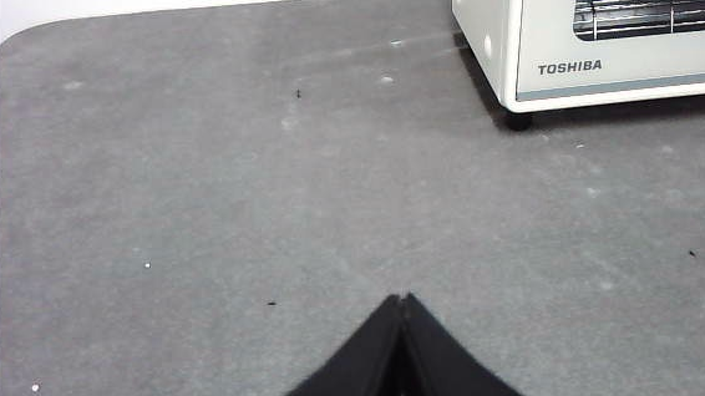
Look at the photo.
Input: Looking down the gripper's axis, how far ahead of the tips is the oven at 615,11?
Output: 0.254 meters
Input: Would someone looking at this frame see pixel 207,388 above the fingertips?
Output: No
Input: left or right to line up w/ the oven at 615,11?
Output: Right
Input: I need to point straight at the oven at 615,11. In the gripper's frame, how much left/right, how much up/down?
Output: Right: 0.128 meters, up: 0.057 meters
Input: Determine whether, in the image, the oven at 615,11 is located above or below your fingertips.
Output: Above
